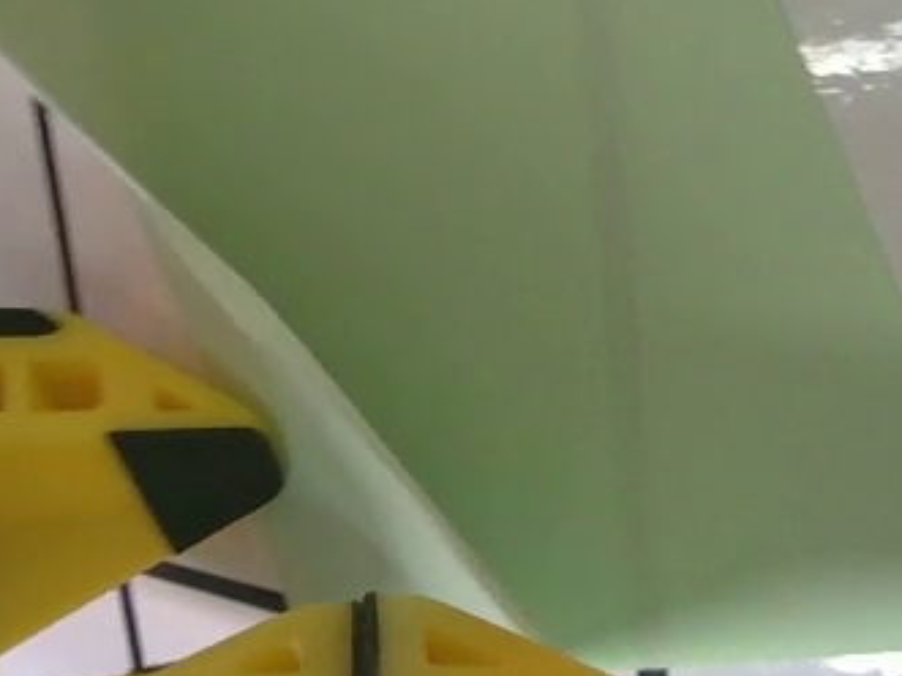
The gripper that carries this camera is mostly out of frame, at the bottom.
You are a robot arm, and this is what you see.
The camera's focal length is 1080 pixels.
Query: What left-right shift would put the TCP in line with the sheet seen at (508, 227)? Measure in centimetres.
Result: Right 1.7 cm.
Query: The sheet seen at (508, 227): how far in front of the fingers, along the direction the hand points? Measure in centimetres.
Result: 4.6 cm.
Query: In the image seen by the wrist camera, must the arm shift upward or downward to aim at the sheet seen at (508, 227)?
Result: Up.
